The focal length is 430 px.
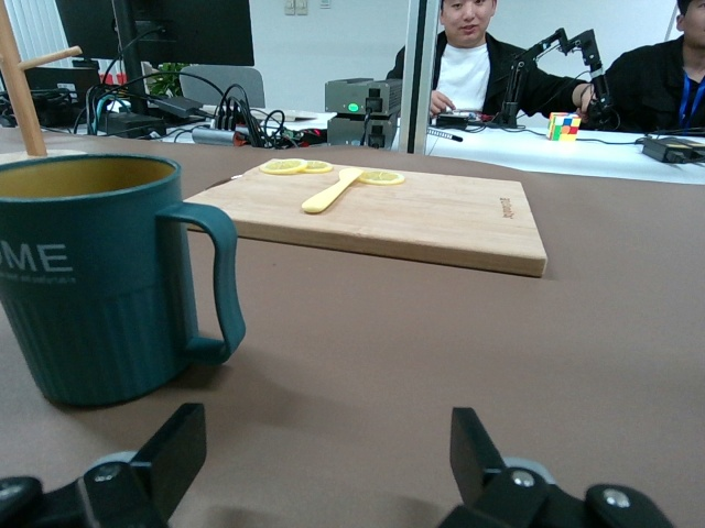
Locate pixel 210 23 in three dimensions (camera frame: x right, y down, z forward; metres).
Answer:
(-0.321, -0.543, 0.937)

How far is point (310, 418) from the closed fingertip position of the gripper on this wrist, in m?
0.026

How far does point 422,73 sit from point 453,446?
57.3 cm

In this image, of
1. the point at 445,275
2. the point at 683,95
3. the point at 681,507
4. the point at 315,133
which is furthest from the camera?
the point at 683,95

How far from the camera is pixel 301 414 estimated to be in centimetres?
19.1

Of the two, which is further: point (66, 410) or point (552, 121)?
point (552, 121)

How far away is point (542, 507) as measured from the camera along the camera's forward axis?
0.315 feet

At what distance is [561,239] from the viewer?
1.308 feet

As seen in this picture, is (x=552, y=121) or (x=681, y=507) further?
(x=552, y=121)

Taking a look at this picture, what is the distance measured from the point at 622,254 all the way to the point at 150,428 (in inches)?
14.98

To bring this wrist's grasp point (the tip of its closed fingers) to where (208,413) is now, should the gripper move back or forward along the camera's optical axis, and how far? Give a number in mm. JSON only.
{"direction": "forward", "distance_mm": 25}

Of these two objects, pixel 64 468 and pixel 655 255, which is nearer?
pixel 64 468

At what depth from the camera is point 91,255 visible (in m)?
0.158

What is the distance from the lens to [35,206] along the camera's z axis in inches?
5.69

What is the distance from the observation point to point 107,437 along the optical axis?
6.84 inches

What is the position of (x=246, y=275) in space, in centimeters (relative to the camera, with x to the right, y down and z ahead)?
(-8.0, 0.5, 31.1)

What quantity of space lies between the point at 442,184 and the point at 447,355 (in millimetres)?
312

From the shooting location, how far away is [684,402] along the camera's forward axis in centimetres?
20.4

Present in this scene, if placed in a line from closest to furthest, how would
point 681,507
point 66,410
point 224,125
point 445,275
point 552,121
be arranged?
1. point 681,507
2. point 66,410
3. point 445,275
4. point 224,125
5. point 552,121

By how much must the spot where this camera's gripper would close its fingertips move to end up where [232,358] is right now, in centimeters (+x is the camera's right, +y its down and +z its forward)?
(-5.5, -1.5, 6.1)

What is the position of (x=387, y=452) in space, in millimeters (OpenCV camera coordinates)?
(13, 75, 173)

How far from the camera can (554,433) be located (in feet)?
0.604

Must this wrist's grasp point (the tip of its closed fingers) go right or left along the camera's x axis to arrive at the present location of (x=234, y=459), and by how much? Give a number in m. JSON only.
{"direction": "left", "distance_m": 0.038}

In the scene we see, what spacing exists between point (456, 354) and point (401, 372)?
3.6 centimetres

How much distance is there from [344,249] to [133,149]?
55.4 cm

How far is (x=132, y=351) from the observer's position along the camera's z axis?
0.601 feet

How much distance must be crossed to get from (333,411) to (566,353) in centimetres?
13.7
